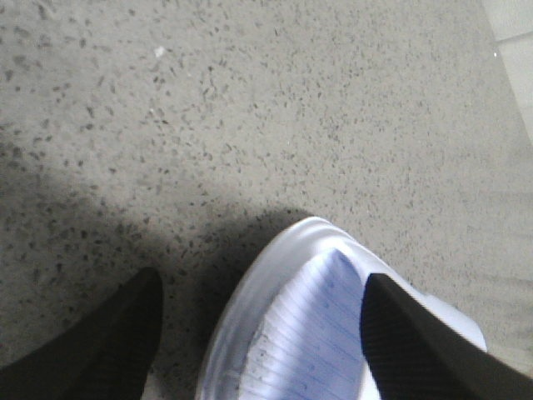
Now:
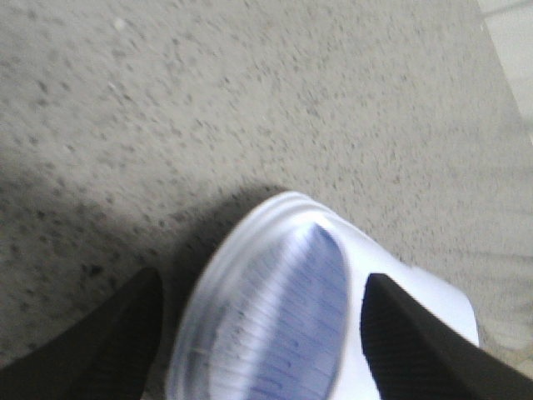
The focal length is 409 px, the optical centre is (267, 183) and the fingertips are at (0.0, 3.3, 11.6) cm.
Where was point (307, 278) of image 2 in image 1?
[326, 303]
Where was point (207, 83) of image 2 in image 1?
[238, 109]
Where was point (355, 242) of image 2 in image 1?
[371, 267]
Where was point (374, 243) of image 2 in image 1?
[388, 268]
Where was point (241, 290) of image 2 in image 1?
[266, 314]
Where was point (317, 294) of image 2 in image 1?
[334, 318]
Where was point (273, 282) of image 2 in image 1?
[295, 307]
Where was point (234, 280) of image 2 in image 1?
[261, 304]
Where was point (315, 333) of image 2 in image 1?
[329, 357]
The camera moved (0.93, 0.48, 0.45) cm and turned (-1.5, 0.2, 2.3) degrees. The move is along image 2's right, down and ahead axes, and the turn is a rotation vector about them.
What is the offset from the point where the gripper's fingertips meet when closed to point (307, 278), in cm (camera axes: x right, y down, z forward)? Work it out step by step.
Same point in image 1: (326, 303)
Lens distortion: small
With the camera's turn undone = (326, 303) rotated by (1.5, -0.2, -2.3) degrees = (329, 289)
Parallax in x = 329 - 307 = 22 px
Pixels from centre = 329 - 267 = 62 px
Depth = (focal length · move right - pixels from centre · move ahead) / parallax = (409 · 0.93 - 62 · 0.45) / 22 = (380.37 - 27.9) / 22 = 352.47 / 22 = 16.0 cm
Right of the camera = (x - centre x) · depth / focal length = (307 - 267) · 16.0 / 409 = 1.6 cm
Down from the camera = (y - centre y) · depth / focal length = (278 - 183) · 16.0 / 409 = 3.7 cm
From the fingertips = (right, down, depth) - fingertips = (1.6, 3.7, 16.0) - (0.0, 3.3, 11.6) = (1.6, 0.4, 4.4) cm
Would closing now pinch that exact spot? no
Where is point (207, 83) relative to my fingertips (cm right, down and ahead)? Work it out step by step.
Same point in image 1: (238, 109)
Lens distortion: small
With the camera's turn undone = (238, 109) rotated by (1.5, -0.2, -2.3) degrees = (233, 99)
Parallax in x = 233 - 207 = 26 px
Pixels from centre = 233 - 267 = -34 px
Depth = (focal length · move right - pixels from centre · move ahead) / parallax = (409 · 0.93 - (-34) · 0.45) / 26 = (380.37 - (-15.3)) / 26 = 395.67 / 26 = 15.2 cm
Right of the camera = (x - centre x) · depth / focal length = (207 - 267) · 15.2 / 409 = -2.2 cm
Down from the camera = (y - centre y) · depth / focal length = (83 - 183) · 15.2 / 409 = -3.7 cm
From the fingertips = (right, down, depth) - fingertips = (-2.2, -3.7, 15.2) - (0.0, 3.3, 11.6) = (-2.2, -7.0, 3.6) cm
Would closing now pinch that exact spot? no
